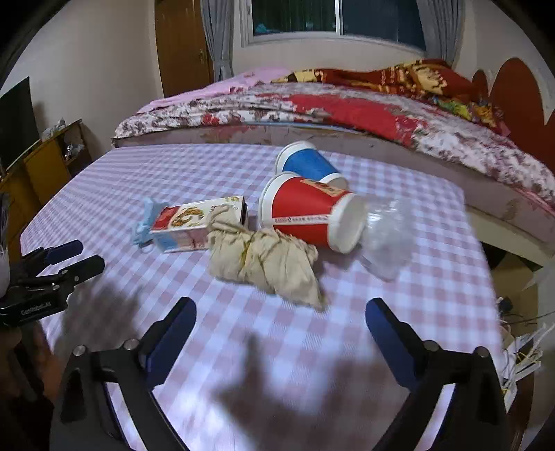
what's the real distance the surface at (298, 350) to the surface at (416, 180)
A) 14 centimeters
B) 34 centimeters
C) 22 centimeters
B) 34 centimeters
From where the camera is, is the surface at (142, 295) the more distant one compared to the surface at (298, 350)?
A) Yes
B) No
A) Yes
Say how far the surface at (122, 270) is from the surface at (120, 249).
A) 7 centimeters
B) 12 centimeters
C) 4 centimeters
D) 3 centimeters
C) 4 centimeters
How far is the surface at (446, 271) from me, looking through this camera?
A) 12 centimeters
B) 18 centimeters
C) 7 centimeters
B) 18 centimeters
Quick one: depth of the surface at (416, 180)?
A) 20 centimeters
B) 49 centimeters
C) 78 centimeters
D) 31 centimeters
D) 31 centimeters
